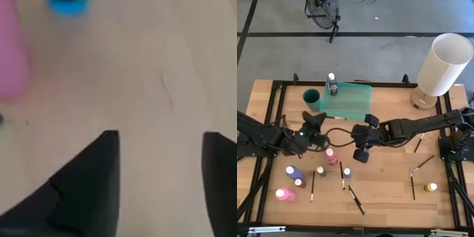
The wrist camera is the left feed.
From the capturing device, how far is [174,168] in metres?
0.286

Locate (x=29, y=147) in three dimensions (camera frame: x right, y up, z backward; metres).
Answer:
(-0.061, -0.019, -0.282)

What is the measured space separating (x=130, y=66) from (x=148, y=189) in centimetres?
9.0

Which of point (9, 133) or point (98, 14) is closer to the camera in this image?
point (9, 133)

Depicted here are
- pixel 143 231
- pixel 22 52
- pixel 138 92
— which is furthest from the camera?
pixel 138 92

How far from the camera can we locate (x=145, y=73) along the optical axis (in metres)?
0.300

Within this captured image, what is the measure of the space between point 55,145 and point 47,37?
0.082m

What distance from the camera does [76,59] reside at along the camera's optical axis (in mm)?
299

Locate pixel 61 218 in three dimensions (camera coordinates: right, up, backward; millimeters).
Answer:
(-9, -15, -63)

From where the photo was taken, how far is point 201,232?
278 millimetres

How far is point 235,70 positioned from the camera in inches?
12.04

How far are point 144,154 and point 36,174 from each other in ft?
0.246

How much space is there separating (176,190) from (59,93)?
107 mm

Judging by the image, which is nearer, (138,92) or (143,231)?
(143,231)

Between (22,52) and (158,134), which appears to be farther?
(158,134)

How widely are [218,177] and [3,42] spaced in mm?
153

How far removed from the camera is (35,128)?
28.5 centimetres

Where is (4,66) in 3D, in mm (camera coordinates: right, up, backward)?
(-66, 30, -233)

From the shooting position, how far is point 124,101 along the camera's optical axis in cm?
29.4

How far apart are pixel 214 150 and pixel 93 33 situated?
0.226 meters

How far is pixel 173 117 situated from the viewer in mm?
294

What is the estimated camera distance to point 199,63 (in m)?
0.305

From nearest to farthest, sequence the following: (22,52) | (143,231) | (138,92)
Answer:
(22,52)
(143,231)
(138,92)
